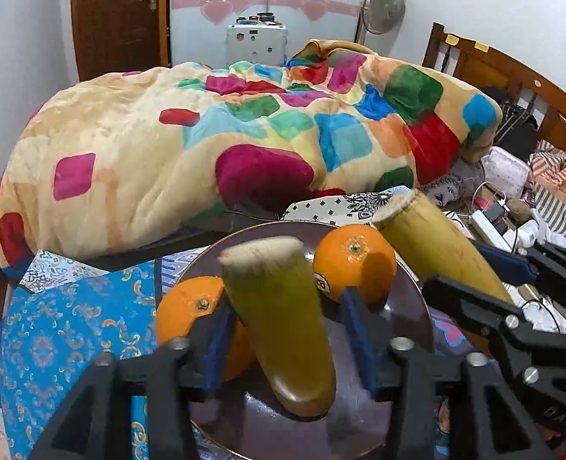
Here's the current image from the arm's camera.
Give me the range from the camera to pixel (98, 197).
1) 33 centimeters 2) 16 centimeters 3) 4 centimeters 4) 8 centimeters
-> 1) 33 centimeters
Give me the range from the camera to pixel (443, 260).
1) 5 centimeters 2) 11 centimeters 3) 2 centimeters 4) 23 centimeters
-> 2) 11 centimeters
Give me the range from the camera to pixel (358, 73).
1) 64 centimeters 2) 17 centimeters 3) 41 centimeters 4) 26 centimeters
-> 1) 64 centimeters
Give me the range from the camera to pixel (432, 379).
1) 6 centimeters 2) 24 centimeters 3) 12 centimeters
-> 1) 6 centimeters
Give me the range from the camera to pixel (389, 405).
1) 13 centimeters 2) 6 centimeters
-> 1) 13 centimeters
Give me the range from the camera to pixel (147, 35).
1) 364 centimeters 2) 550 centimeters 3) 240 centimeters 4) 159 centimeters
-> 4) 159 centimeters
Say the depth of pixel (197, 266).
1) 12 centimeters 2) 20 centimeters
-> 2) 20 centimeters
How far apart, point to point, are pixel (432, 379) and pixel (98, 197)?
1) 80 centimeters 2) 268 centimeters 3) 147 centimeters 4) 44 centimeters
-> 4) 44 centimeters
